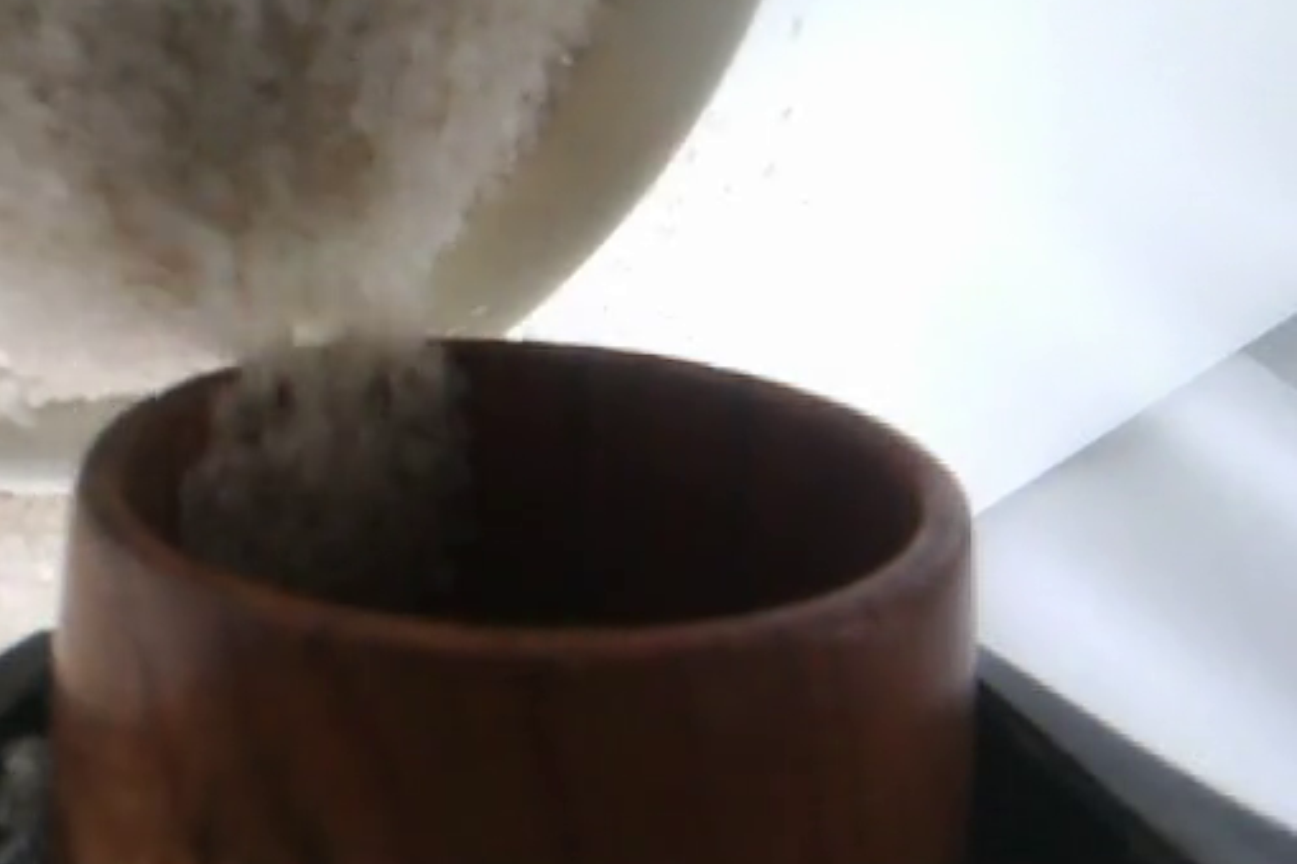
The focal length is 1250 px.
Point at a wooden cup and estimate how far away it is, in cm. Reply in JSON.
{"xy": [625, 847], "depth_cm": 7.0}
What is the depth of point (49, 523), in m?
0.192
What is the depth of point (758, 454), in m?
0.125
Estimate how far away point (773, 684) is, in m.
0.072
